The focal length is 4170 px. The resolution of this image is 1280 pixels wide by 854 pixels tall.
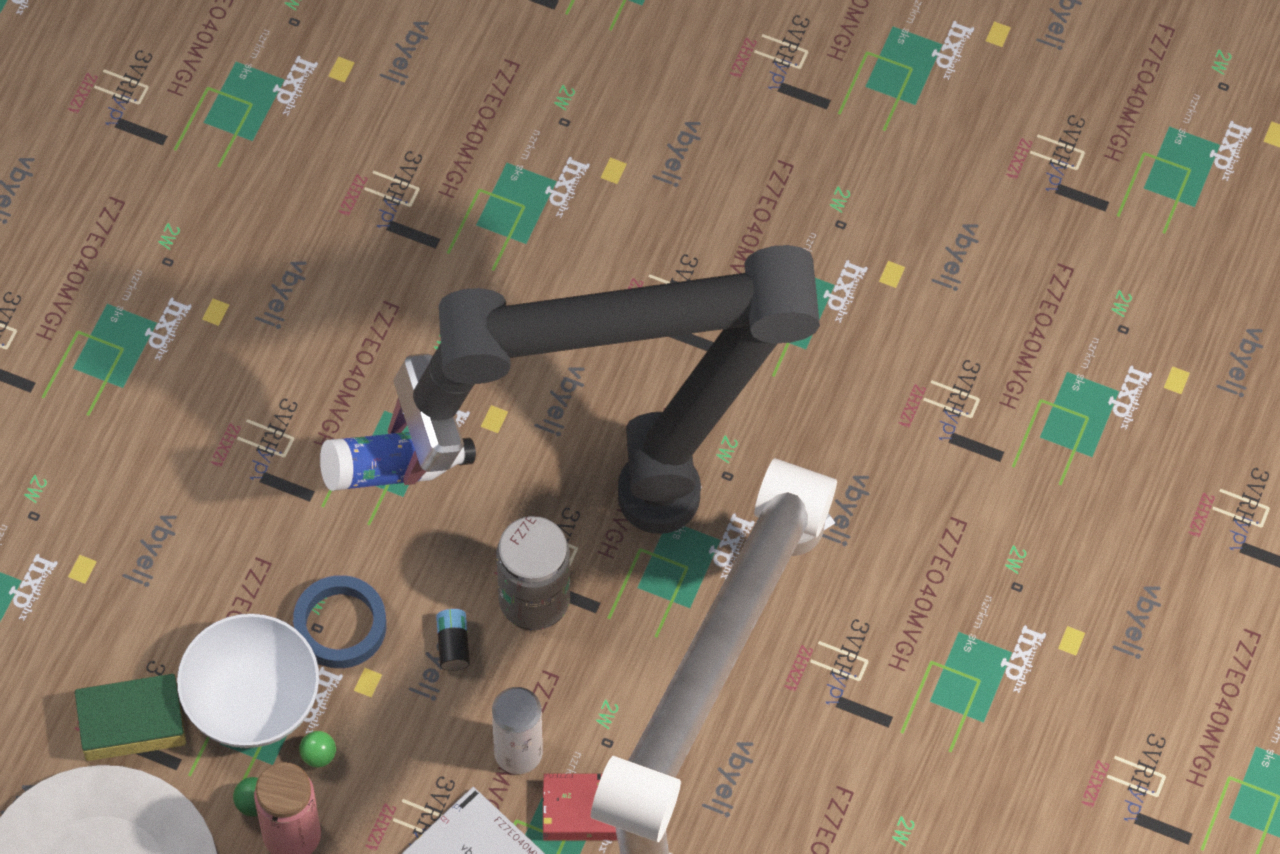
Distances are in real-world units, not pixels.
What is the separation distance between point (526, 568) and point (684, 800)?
0.31 metres

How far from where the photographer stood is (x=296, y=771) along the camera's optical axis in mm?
4418

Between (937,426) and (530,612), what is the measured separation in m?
0.53

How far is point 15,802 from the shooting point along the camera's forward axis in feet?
14.90

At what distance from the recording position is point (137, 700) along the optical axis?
457.0cm

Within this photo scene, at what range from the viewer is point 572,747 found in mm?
4592

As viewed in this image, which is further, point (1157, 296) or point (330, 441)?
point (1157, 296)

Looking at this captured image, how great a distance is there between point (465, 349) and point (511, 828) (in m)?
0.56

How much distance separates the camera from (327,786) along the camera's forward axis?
14.991 feet

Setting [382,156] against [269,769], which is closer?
[269,769]

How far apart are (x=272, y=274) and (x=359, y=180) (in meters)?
0.16

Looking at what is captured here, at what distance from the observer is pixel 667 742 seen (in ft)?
13.21

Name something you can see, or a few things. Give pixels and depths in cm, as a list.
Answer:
- jar (533, 573): 452.0 cm
- battery (453, 639): 460.9 cm

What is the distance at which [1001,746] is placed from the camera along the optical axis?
4.60 meters

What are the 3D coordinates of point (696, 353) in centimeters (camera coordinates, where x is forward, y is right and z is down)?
(480.0, 6.5, -8.5)

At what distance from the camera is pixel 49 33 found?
16.316ft

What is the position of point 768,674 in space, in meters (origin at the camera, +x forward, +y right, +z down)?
(4.631, 0.143, 0.275)
